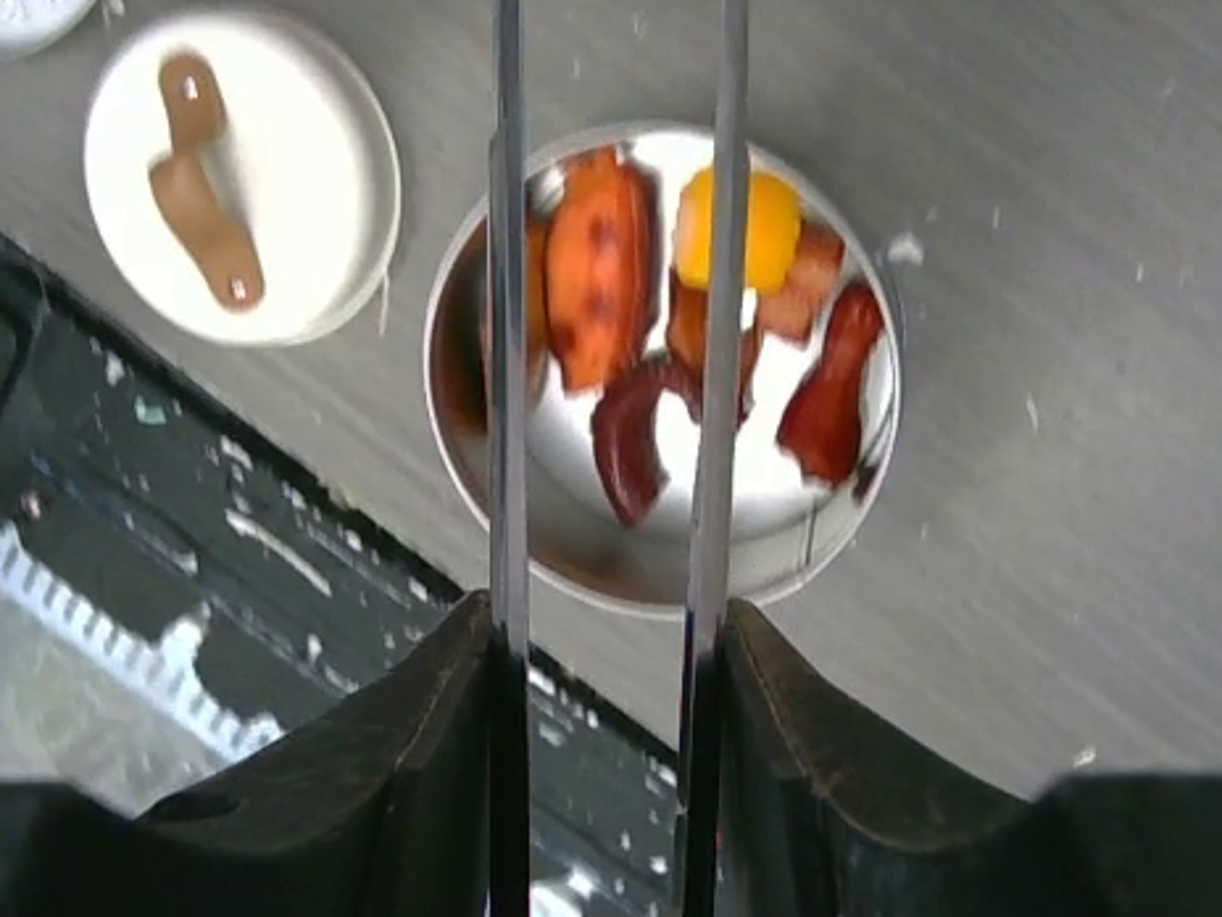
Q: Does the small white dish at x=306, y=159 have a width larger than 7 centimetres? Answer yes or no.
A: yes
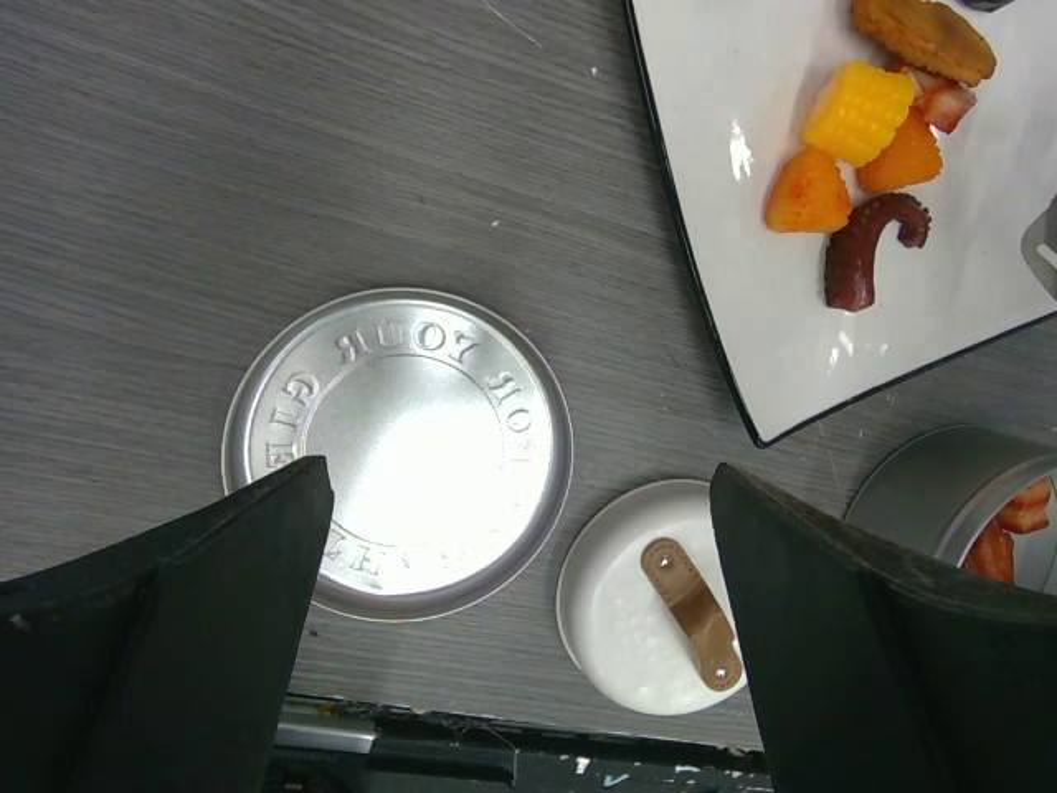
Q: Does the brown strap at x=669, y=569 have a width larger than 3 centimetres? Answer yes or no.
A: no
